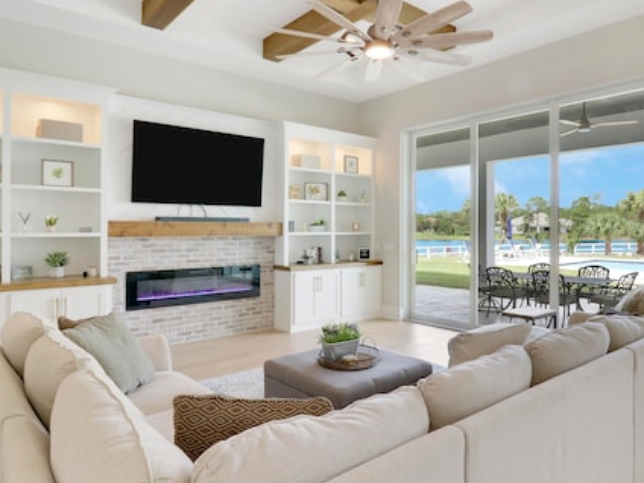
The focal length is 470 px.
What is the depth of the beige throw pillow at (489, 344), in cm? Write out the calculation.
Opposite edges: (447, 352), (530, 326)
Physical size ~ 41.9 cm
Size in the image = sqrt((530 - 447)**2 + (352 - 326)**2) = 87 px
Depth = focal length * physical size / size in the image = 470 * 41.9 / 87 = 226.4 cm
